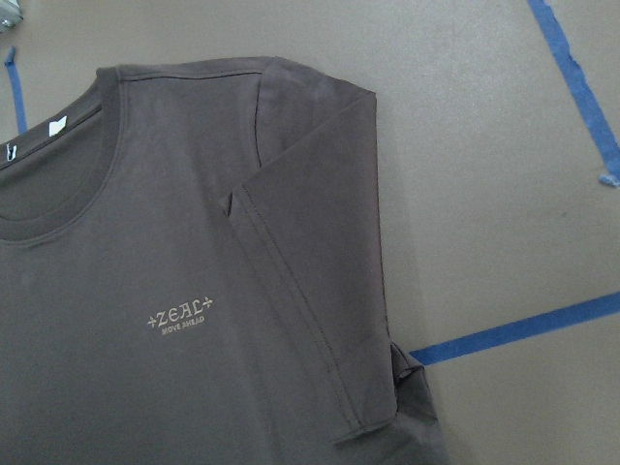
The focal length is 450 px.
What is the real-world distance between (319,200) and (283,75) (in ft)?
0.317

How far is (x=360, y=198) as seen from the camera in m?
0.282

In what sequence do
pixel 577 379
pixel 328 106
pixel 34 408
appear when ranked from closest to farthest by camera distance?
pixel 577 379 → pixel 328 106 → pixel 34 408

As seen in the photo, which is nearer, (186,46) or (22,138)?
(186,46)

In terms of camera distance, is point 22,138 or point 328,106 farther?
point 22,138

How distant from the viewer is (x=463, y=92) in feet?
0.903

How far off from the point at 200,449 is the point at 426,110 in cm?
26.5

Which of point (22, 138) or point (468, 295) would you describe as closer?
point (468, 295)

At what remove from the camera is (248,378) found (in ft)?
0.962

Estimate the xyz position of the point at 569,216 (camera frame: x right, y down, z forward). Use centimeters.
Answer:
(14.3, -0.8, 24.7)

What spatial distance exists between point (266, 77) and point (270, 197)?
88 millimetres

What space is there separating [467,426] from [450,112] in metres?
0.184

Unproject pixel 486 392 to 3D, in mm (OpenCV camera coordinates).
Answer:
(98, 90, 249)

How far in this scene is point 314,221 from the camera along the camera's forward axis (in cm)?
28.9

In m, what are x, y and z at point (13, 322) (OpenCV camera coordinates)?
(-0.246, 0.075, 0.368)

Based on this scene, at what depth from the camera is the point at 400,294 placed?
0.271 m

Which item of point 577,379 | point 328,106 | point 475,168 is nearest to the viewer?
point 577,379

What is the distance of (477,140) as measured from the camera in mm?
269

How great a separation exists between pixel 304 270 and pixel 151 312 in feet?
0.402

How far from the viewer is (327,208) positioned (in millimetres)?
287

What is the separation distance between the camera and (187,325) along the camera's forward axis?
0.313 m

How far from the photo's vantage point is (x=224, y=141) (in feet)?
1.063

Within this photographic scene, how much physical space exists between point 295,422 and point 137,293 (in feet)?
0.491
